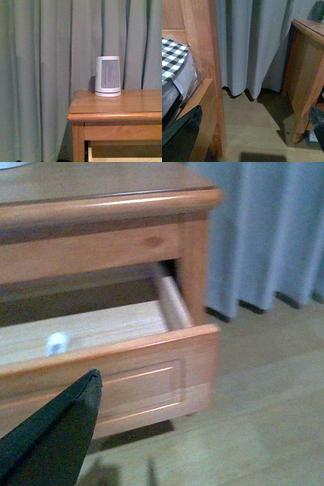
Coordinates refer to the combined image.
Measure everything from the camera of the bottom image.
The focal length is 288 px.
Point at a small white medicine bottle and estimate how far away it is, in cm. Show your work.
Position in the image: (56, 344)
Edges: (47, 343), (67, 343)
Size in pixels = 67 − 47 = 20 px
Physical size ≈ 2.9 cm
Distance = focal length × physical size ÷ size in pixels = 288 × 2.9 ÷ 20 = 41.8 cm
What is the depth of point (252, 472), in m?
0.577
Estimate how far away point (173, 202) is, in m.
0.348
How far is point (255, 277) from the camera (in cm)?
92.6
